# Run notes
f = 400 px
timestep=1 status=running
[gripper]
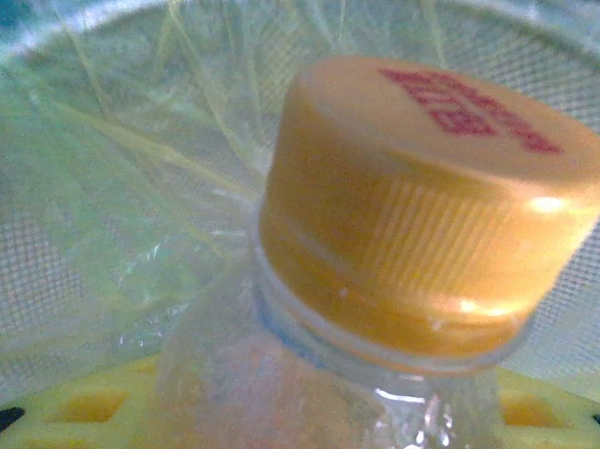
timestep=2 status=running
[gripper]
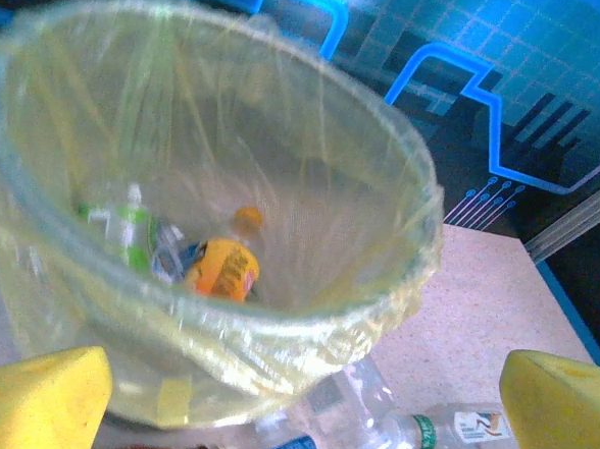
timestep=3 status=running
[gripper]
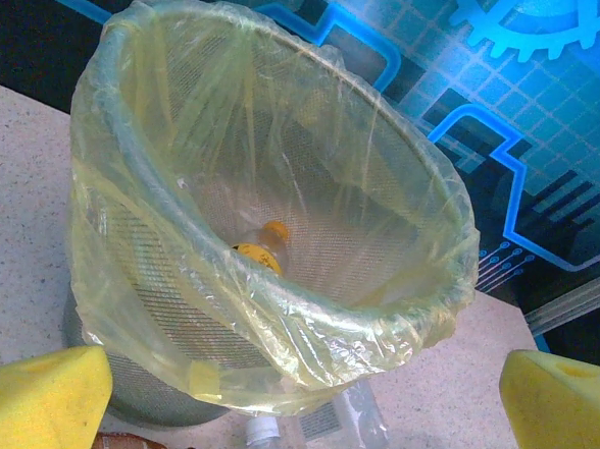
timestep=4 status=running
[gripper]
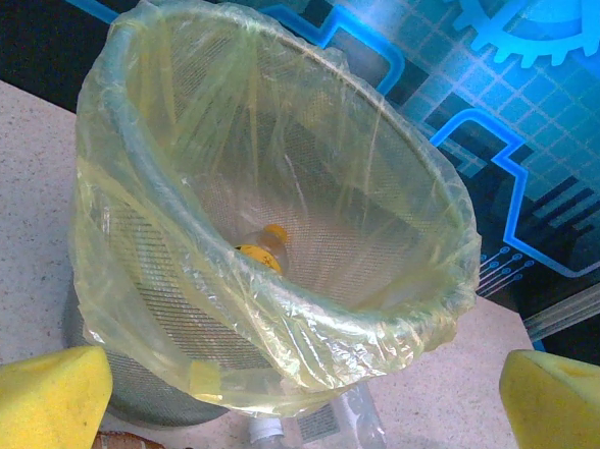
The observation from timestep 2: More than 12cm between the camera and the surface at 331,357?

yes

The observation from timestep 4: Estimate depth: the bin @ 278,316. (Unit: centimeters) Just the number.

16.0

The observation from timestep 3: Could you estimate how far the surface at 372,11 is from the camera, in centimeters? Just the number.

44.4

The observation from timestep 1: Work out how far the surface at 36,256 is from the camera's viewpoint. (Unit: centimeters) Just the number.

14.2

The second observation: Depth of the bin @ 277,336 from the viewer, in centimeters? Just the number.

16.1

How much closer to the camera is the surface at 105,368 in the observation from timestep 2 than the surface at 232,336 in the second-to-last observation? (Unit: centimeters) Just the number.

11.0

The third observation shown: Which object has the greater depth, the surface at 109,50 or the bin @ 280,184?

bin @ 280,184

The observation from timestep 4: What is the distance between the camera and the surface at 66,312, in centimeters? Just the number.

37.1

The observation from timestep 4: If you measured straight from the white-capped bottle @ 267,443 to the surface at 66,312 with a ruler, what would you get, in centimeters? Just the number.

22.3

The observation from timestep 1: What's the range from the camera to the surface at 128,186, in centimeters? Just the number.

16.6

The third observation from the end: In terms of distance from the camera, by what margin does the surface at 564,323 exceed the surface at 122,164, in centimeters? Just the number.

39.6

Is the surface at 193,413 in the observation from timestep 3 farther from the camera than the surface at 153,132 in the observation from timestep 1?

yes

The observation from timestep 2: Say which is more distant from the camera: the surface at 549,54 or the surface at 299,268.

surface at 549,54

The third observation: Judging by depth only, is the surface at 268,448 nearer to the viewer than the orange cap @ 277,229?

yes

